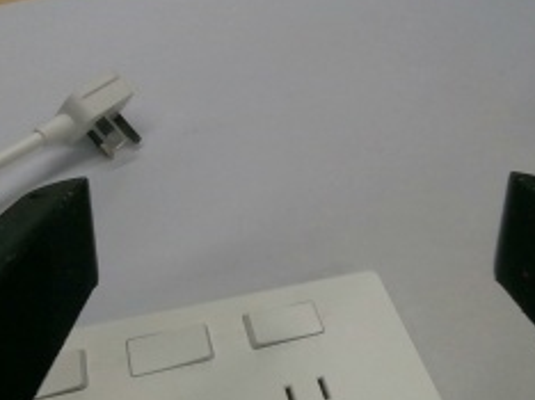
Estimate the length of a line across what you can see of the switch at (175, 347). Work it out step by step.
True size ≈ 2.9 cm
Endpoints: (128, 358), (208, 341)
Size in pixels = sqrt((208 - 128)^2 + (358 - 341)^2) = 82 px
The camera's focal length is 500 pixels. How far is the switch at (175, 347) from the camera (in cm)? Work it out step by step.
Depth = focal length * true size / size in pixels = 500 * 2.9 / 82 = 17.7 cm
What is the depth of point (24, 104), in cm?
28.7
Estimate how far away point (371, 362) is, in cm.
18.6
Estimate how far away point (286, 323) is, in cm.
19.1
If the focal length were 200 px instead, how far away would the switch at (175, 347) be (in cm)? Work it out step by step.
Depth = focal length * true size / size in pixels = 200 * 2.9 / 82 = 7.1 cm
